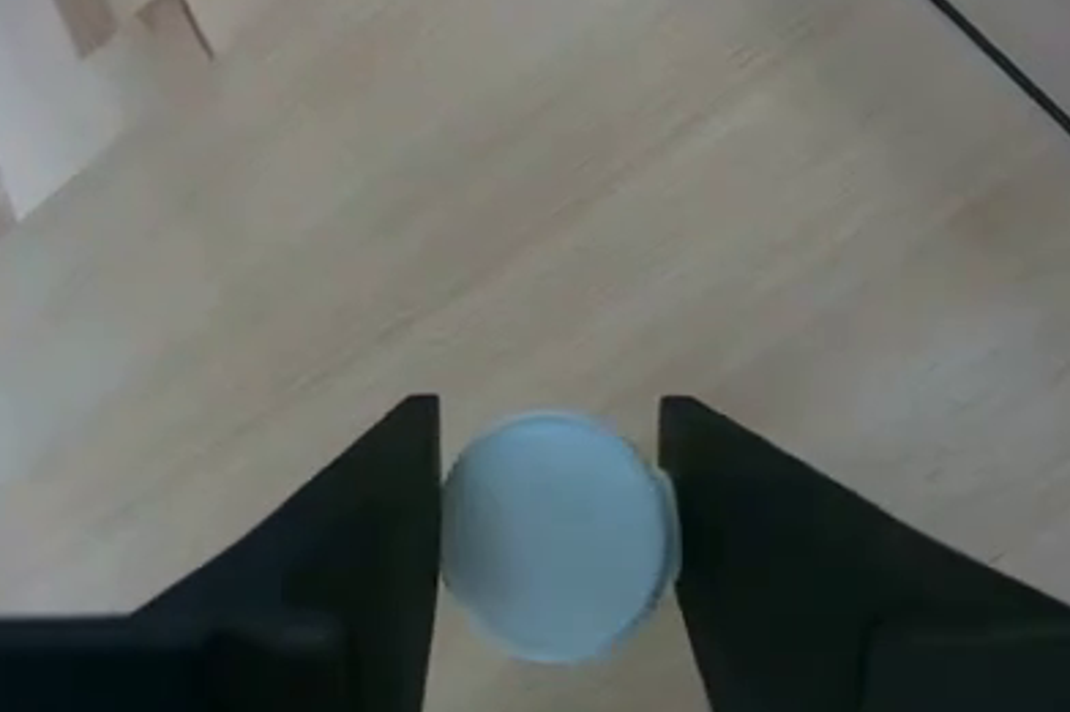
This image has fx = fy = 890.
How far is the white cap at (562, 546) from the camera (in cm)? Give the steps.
Real span ≈ 2.6 cm
Opposite edges: (562, 413), (562, 664)
Apparent span = 664 - 413 = 251 px
Depth = focal length * real span / apparent span = 890 * 2.6 / 251 = 9.2 cm
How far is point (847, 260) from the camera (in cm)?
15.0
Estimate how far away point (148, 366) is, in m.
0.198
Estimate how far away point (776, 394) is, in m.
0.149
